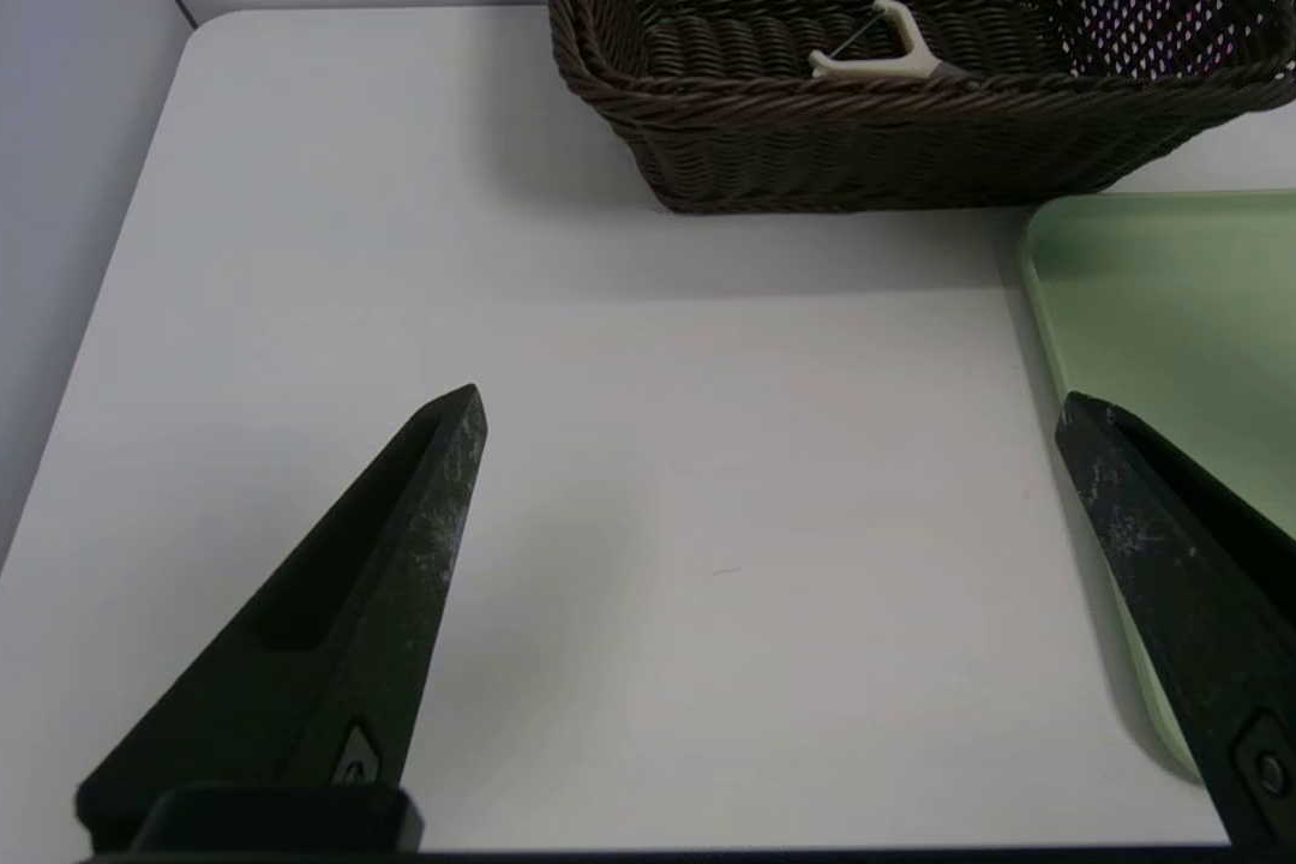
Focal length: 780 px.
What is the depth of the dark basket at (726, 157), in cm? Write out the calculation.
True size ≈ 25.6 cm
Edges: (593, 106), (1277, 106)
Size in the image = 1277 − 593 = 684 px
Distance = focal length × true size / size in the image = 780 × 25.6 / 684 = 29.2 cm
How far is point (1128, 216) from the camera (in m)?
0.378
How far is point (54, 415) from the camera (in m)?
0.335
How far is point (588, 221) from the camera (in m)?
0.375
